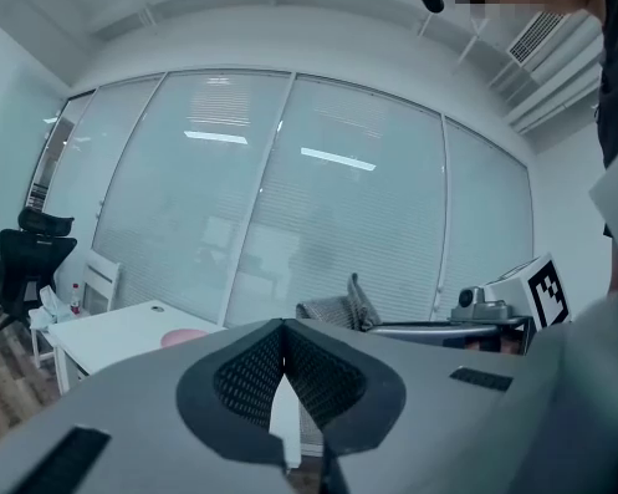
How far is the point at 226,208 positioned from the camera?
0.907 m

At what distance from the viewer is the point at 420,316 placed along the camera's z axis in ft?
3.150

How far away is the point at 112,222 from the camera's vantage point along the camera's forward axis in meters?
0.820

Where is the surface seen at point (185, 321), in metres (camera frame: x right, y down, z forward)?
(-0.572, 0.372, 0.756)

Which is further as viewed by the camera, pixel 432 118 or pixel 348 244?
pixel 432 118

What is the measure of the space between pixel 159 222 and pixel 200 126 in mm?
656

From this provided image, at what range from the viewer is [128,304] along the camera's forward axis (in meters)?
0.818

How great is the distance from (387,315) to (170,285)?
116.5 centimetres

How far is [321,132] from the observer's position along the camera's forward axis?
38.48 inches

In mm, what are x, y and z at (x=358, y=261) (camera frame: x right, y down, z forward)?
(250, 76, 949)

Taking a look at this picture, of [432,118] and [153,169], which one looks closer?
[153,169]

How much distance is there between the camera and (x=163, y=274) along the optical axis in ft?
2.809

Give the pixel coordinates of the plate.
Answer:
(183, 337)

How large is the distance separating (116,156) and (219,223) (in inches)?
40.78

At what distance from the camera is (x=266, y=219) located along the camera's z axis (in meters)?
0.924

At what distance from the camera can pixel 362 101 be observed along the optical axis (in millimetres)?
1018

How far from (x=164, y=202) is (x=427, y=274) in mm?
1535
